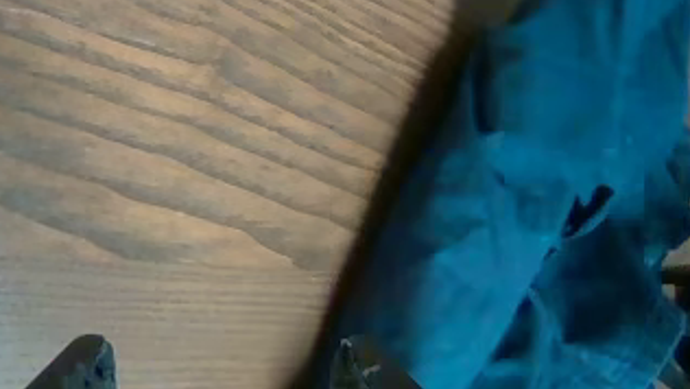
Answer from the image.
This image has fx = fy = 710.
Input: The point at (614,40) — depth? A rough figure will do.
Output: 33 cm
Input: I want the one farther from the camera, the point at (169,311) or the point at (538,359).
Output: the point at (538,359)
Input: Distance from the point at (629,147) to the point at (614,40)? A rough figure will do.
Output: 6 cm
